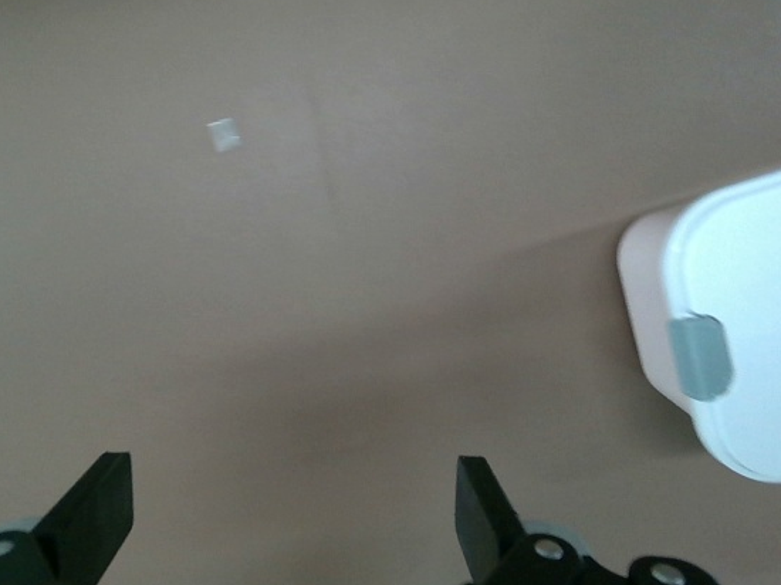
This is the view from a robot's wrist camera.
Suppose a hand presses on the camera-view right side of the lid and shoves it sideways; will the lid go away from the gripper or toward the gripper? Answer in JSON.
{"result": "toward the gripper"}
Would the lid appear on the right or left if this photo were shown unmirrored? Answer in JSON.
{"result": "right"}
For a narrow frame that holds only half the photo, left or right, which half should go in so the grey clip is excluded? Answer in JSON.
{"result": "left"}
